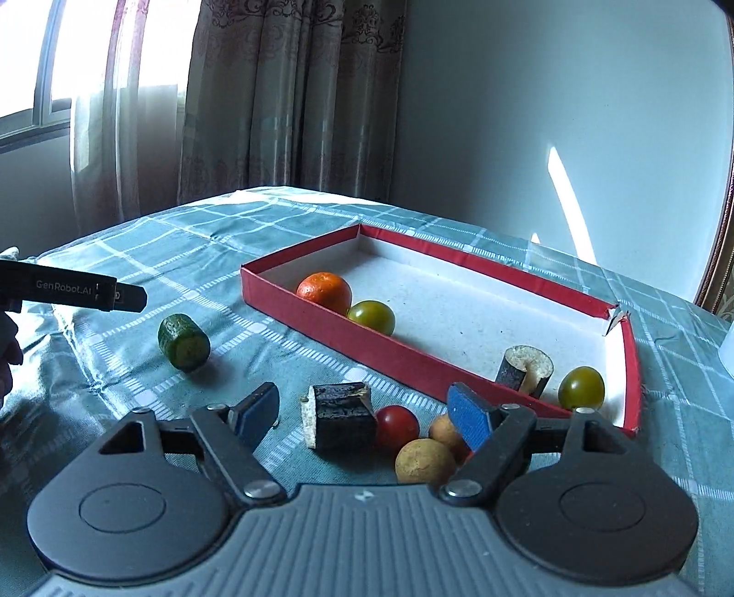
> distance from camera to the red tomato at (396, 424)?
0.165 metres
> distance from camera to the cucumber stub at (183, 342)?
0.198 metres
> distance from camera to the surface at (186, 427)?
0.080 metres
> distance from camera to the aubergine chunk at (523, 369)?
0.187 metres
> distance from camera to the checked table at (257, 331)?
0.259 metres
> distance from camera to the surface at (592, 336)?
0.289 metres
